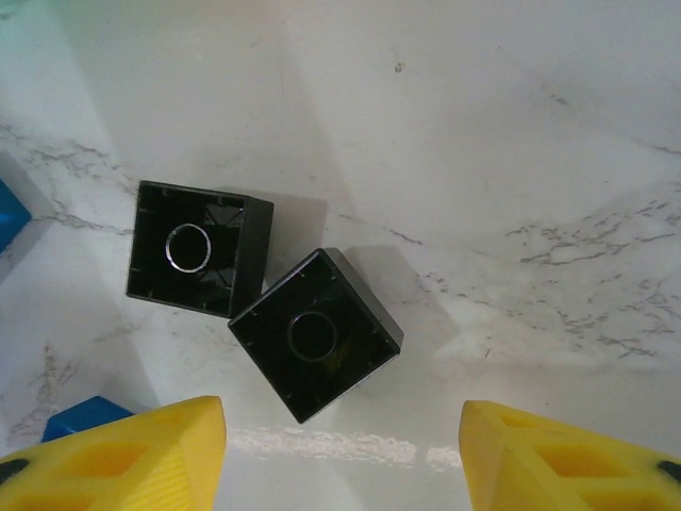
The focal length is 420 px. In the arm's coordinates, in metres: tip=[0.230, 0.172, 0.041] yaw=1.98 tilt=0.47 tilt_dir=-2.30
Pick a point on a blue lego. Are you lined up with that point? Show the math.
Blue lego: at (96, 412)
Spot straight below the gripper: (365, 381)
Gap right in the image ≈ -0.084 m
Gap up in the image ≈ -0.014 m
Image right, in the arm's axes = (cos(yaw), sin(yaw)) = (cos(1.98), sin(1.98)) = (-0.398, 0.917)
Image up, in the arm's axes = (-sin(yaw), cos(yaw)) = (-0.917, -0.398)
Move = gap right × image right + gap up × image up = -0.084 × (-0.398, 0.917) + (-0.014) × (-0.917, -0.398) = (0.046, -0.071) m
Target = tip + move = (0.230, 0.172) + (0.046, -0.071) = (0.276, 0.101) m
Length of the move = √(0.046² + (-0.071)²) = 0.085 m
Lined up (within 0.02 m)? 0.085 ≥ 0.02, so no
